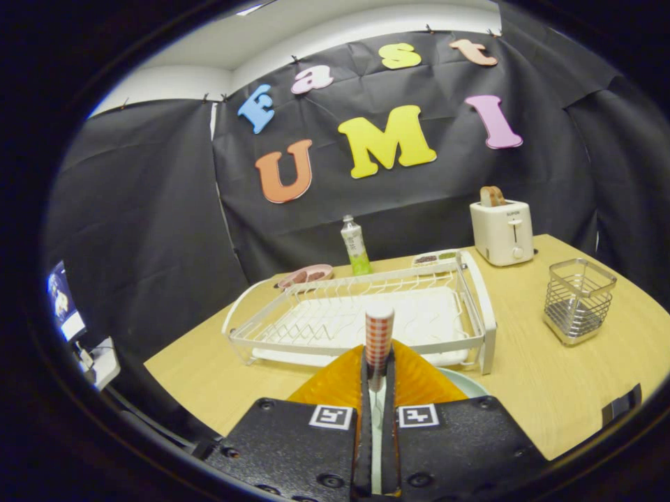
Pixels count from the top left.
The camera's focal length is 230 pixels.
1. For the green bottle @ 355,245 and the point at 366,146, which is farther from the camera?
The point at 366,146 is the farther one.
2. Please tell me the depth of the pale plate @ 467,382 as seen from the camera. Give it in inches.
Approximately 6.3 inches.
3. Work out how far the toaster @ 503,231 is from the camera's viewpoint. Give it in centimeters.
Approximately 41.9 centimeters.
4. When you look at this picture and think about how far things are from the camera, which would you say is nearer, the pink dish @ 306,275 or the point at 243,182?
The pink dish @ 306,275 is in front.
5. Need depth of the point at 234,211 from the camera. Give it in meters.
The camera is 1.068 meters from the point at 234,211.
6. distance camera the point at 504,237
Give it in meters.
0.423 meters.
